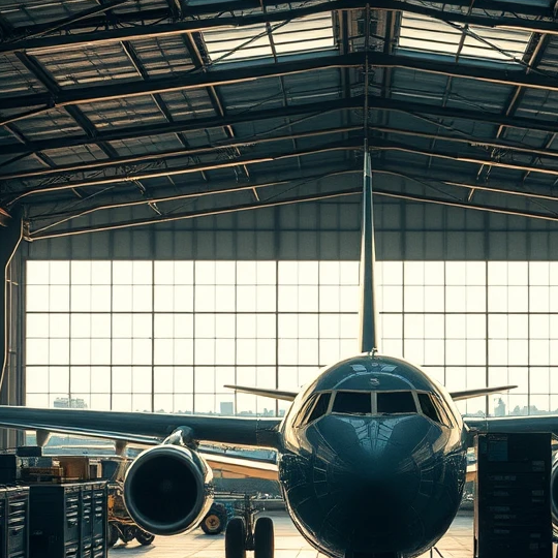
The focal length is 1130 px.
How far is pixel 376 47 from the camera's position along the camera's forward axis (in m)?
38.3

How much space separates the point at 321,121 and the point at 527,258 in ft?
37.5

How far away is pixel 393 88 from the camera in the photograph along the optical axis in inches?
1633

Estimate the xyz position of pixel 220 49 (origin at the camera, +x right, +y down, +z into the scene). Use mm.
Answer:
(-1776, -7107, 35801)

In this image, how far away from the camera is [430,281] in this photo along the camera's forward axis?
49.5 m

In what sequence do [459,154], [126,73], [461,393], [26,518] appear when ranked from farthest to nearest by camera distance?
1. [459,154]
2. [126,73]
3. [461,393]
4. [26,518]

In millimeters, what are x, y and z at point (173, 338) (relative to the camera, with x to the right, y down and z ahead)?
(-4558, 2587, 49290)

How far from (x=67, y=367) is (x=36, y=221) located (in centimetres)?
640

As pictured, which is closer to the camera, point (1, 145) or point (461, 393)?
point (461, 393)

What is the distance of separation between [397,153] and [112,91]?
16.3 m

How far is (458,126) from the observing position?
44.0m

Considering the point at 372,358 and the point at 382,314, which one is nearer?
the point at 372,358

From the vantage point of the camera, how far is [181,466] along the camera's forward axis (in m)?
19.7

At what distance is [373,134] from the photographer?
149 ft

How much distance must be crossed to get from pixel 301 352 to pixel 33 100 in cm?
1744

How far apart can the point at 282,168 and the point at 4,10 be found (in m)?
21.0

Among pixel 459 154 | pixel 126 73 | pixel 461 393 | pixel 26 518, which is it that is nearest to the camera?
pixel 26 518

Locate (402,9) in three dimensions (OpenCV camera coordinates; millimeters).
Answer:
(3402, -7363, 31294)

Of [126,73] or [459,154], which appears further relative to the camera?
[459,154]

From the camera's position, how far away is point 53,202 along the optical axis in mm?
49974

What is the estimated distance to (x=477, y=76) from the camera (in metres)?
35.1

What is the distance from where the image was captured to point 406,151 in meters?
43.8

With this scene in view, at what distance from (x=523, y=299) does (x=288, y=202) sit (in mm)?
11136
